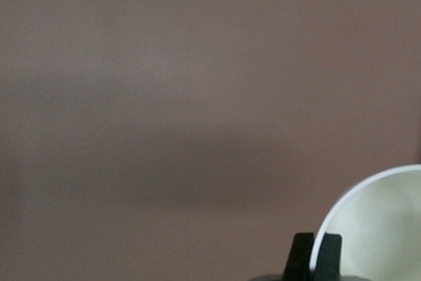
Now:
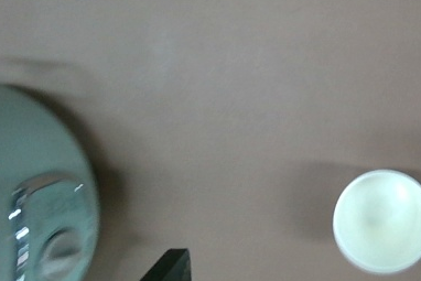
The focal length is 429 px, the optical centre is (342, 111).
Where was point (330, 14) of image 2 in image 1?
[0, 10]
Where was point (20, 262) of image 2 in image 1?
out of view
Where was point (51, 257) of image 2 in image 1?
out of view
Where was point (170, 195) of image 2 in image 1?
out of view
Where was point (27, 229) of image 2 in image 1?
out of view
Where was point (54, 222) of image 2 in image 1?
out of view
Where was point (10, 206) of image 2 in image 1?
out of view
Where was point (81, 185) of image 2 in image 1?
out of view
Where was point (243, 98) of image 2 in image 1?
out of view
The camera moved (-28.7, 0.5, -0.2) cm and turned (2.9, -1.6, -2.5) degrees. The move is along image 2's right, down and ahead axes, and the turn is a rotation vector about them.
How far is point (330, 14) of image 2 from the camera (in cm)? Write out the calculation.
Same point in image 1: (0, 10)
Lens distortion: too large to triangulate
Depth: about 40.3 cm
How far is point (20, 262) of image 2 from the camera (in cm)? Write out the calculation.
Same point in image 1: out of view, so can't triangulate
Depth: about 29.6 cm
